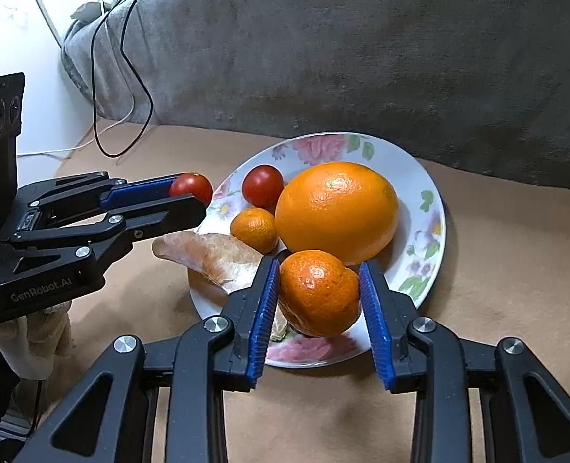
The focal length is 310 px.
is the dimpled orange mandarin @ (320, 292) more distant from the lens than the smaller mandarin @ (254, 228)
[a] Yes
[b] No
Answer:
[b] No
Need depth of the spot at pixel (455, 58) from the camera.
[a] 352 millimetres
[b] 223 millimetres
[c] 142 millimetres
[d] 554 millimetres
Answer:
[c] 142 millimetres
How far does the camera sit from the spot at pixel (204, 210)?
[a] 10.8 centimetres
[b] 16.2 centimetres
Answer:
[b] 16.2 centimetres
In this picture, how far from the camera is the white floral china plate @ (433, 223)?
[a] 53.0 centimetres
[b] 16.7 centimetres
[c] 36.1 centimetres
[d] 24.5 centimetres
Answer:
[b] 16.7 centimetres
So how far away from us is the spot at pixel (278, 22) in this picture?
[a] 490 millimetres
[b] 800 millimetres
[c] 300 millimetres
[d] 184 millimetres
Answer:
[d] 184 millimetres
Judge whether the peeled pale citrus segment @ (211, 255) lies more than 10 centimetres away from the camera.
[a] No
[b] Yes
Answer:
[b] Yes
